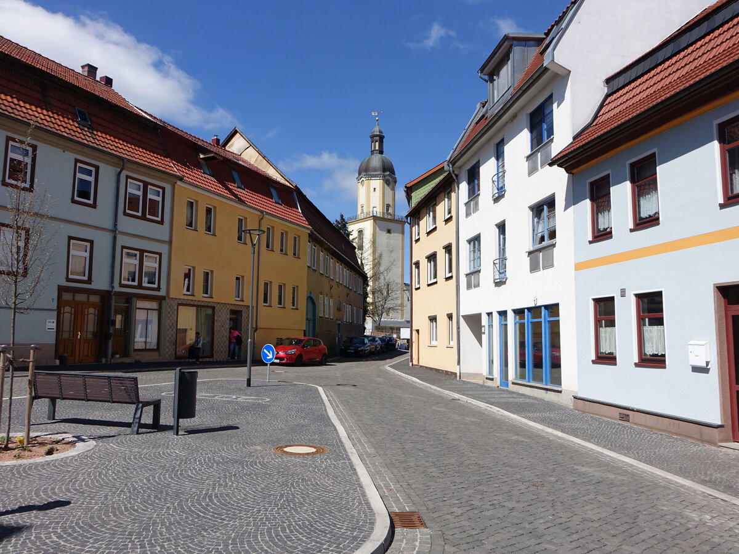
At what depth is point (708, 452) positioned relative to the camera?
9.59m

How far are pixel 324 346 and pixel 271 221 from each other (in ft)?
27.3

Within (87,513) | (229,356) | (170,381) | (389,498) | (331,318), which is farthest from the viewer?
(331,318)

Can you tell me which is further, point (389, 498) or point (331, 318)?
point (331, 318)

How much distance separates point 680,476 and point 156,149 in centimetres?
2556

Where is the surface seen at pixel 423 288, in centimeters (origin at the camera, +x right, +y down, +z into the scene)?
(286, 60, 3206)

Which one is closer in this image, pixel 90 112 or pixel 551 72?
pixel 551 72

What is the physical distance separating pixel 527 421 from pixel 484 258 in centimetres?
1026

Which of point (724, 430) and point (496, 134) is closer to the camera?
point (724, 430)

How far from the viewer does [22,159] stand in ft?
67.5

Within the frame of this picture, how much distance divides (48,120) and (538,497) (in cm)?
2181

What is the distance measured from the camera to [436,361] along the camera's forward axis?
95.6 feet

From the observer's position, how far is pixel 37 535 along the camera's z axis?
4.81 metres

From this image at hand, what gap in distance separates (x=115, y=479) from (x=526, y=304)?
1370 cm

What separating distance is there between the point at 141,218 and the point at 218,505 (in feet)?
73.5

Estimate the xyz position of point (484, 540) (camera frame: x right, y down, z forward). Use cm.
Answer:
(100, 228, 523)

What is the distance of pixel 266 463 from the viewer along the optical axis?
7.79 meters

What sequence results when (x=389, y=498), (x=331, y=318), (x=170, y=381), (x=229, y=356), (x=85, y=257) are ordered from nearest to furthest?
(x=389, y=498)
(x=170, y=381)
(x=85, y=257)
(x=229, y=356)
(x=331, y=318)

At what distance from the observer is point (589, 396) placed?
14.1 m

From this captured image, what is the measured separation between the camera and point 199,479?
6805 millimetres

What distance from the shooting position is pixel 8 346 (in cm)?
773

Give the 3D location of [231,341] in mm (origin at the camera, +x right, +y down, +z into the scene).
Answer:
(-7403, 3446, 32375)

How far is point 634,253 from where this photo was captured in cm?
1250
